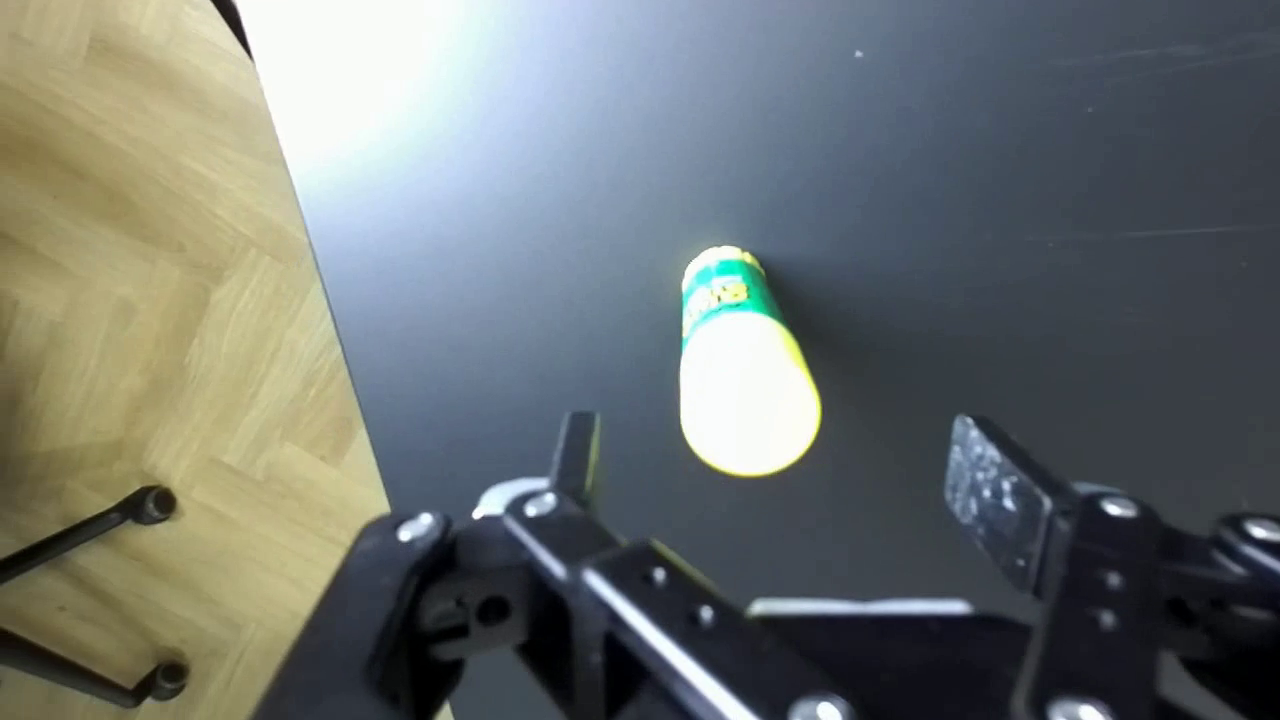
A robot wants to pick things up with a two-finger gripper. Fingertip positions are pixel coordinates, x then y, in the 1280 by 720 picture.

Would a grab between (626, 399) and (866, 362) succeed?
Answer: Yes

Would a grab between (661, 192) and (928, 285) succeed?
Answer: No

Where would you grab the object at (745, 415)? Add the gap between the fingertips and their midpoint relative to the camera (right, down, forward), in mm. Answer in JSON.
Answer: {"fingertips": [[642, 383], [844, 350]], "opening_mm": 55, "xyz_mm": [27, 1, 200]}

